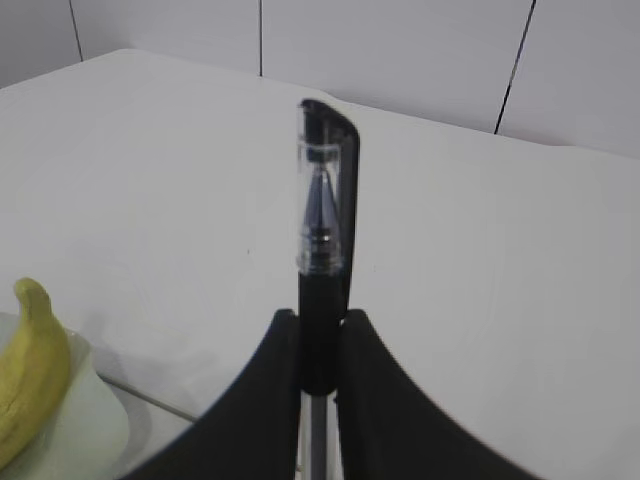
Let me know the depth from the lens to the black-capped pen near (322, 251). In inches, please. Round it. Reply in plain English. About 4 in from the camera.
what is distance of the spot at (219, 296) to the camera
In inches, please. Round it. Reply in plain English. It's 16 in away.
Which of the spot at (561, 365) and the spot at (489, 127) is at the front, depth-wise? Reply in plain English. The spot at (561, 365) is closer to the camera.
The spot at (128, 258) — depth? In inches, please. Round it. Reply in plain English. It's about 17 in away.
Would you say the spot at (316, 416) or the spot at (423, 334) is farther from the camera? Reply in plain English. Farther: the spot at (423, 334)
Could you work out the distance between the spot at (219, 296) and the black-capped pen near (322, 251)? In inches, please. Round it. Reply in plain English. I'd say 13 in.
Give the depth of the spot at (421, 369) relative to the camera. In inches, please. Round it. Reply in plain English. Around 14 in.
